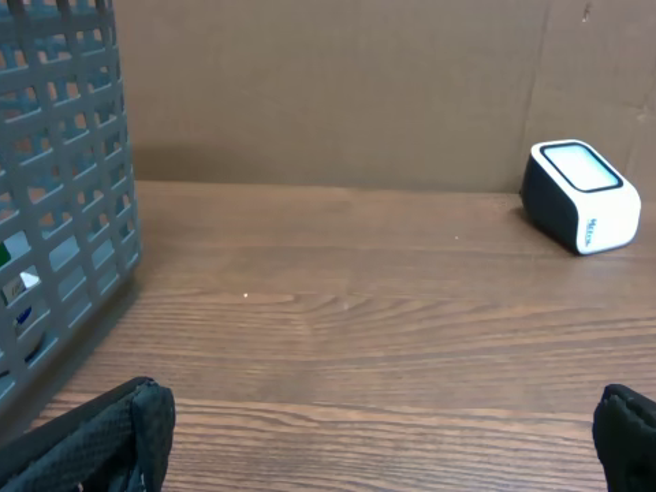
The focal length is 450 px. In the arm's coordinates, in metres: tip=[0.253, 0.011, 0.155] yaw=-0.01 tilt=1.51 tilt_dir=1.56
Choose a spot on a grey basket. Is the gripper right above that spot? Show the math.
Grey basket: pixel (33, 115)
Where the gripper would land: below the picture
Gap right in the picture: about -0.187 m
Gap up in the picture: about 0.173 m
Picture right, in the arm's axes = (cos(yaw), sin(yaw)) = (cos(-0.01), sin(-0.01)) = (1.000, -0.010)
Picture up, in the arm's axes = (-sin(yaw), cos(yaw)) = (0.010, 1.000)
Move = gap right * picture right + gap up * picture up = -0.187 * (1.000, -0.010) + 0.173 * (0.010, 1.000) = (-0.185, 0.175) m
Goal = tip + move = (0.253, 0.011) + (-0.185, 0.175) = (0.068, 0.186) m
Length of the move = sqrt((-0.185)^2 + 0.175^2) = 0.255 m
Lined up (within 0.02 m)? 0.255 >= 0.02, so no
